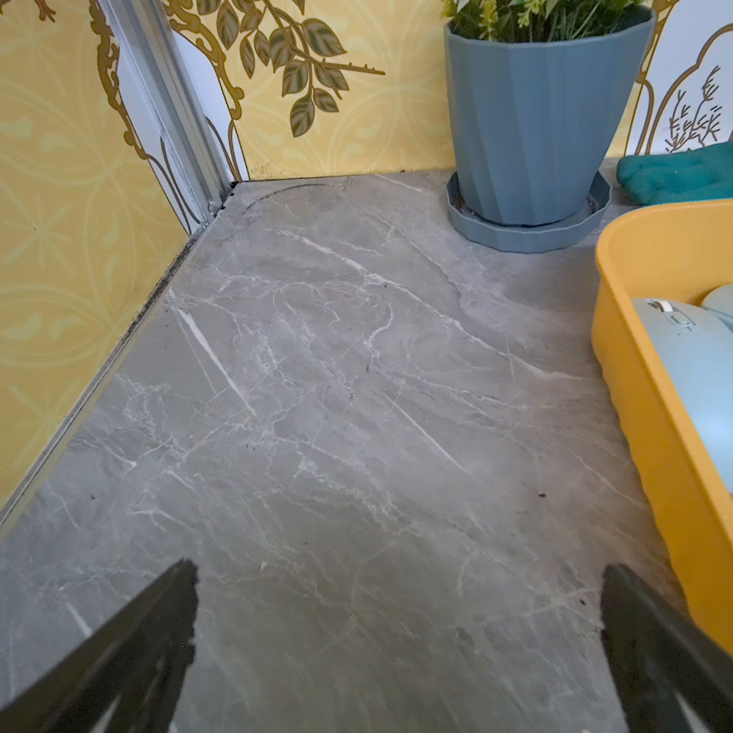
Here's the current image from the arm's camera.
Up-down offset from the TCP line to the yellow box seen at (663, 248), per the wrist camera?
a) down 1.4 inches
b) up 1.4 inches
b)
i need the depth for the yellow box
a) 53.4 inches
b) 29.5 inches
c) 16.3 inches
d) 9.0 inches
d)
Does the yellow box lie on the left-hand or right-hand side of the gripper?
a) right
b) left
a)
